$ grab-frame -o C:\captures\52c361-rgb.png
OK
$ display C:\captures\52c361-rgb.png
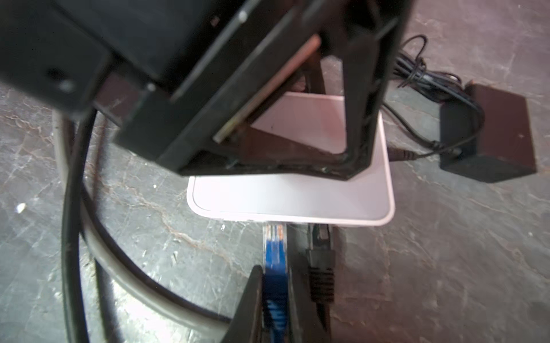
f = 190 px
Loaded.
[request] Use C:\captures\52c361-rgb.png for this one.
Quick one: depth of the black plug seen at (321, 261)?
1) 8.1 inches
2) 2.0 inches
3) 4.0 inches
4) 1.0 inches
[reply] 3) 4.0 inches
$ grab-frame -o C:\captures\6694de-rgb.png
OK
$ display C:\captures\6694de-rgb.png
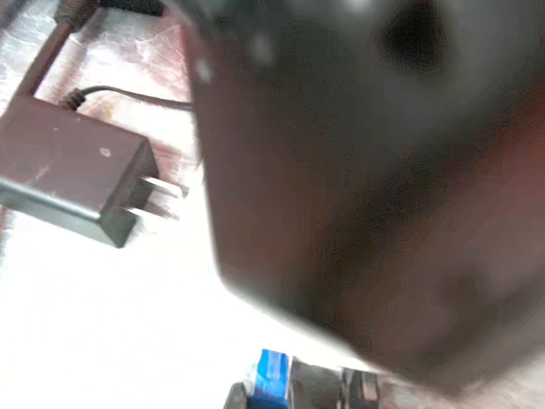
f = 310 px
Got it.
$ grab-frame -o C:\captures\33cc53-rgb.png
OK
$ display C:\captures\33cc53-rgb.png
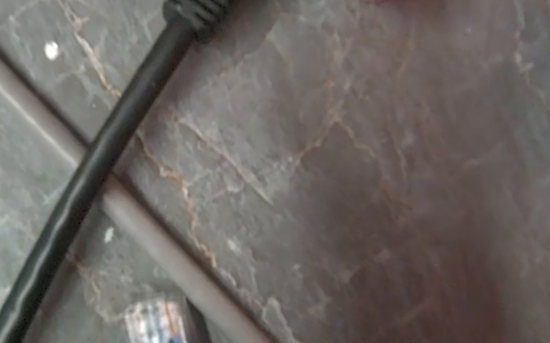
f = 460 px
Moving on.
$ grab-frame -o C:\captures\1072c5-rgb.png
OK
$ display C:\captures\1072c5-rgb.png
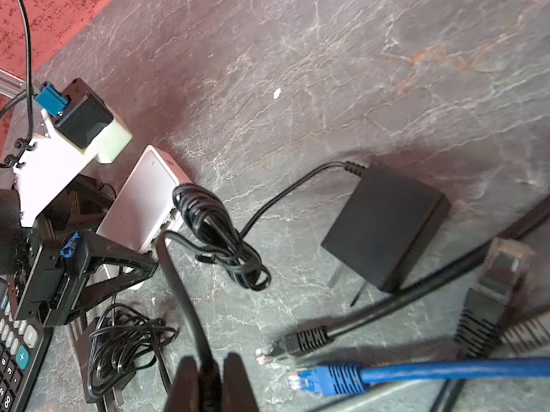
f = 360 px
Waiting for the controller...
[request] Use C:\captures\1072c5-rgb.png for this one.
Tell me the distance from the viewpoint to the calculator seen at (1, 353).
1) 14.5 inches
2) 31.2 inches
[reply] 1) 14.5 inches
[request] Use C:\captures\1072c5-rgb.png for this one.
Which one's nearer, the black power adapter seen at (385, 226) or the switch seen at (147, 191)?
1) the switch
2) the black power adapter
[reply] 2) the black power adapter
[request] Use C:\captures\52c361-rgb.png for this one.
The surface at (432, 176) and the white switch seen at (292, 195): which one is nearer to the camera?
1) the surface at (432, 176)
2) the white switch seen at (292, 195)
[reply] 2) the white switch seen at (292, 195)
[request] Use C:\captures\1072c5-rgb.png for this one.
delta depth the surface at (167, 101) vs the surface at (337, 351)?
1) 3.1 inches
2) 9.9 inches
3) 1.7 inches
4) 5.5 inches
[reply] 4) 5.5 inches
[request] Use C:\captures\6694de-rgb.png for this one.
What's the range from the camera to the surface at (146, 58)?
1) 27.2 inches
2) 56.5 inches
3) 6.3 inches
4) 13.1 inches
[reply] 3) 6.3 inches
